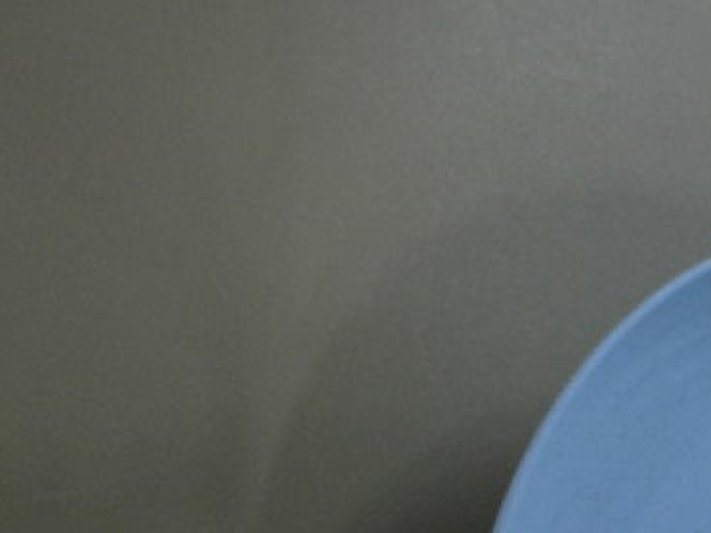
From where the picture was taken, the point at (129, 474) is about 20.6 centimeters away.
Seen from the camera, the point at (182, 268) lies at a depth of 22.4 centimeters.
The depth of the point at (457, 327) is 23.9 centimeters.
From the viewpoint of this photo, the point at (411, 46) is 26.2 centimeters away.
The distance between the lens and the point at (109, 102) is 23.2 centimeters.
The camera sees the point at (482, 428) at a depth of 23.2 centimeters.
